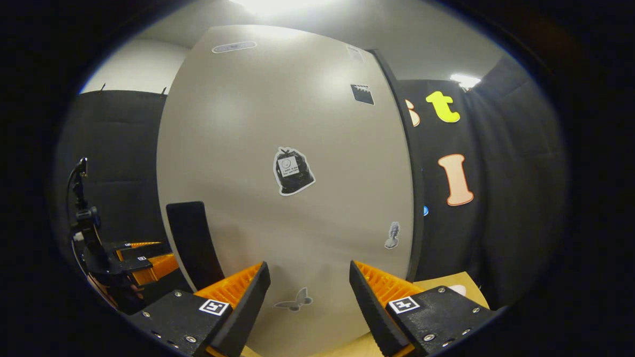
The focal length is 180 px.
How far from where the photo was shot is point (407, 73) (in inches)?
36.00

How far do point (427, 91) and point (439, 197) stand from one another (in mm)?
794

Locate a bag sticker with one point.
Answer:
(292, 171)

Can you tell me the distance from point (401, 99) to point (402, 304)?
35.5 centimetres

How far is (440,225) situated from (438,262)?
235 mm

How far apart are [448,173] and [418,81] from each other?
0.762 meters

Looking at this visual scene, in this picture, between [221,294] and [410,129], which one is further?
[410,129]

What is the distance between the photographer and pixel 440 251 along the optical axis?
2.148ft

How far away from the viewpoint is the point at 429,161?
77.6 centimetres

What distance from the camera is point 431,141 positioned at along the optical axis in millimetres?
789

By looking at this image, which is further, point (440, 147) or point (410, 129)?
point (440, 147)

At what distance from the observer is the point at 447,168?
2.392 feet

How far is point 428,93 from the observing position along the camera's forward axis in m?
0.835

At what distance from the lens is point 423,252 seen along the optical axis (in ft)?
2.258

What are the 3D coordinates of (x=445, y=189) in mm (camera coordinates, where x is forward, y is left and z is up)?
(717, -670, -55)

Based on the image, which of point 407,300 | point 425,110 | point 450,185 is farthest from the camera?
point 425,110

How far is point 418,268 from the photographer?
2.219 feet

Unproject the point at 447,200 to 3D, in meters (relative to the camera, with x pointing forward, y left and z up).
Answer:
(0.701, -0.679, -0.120)
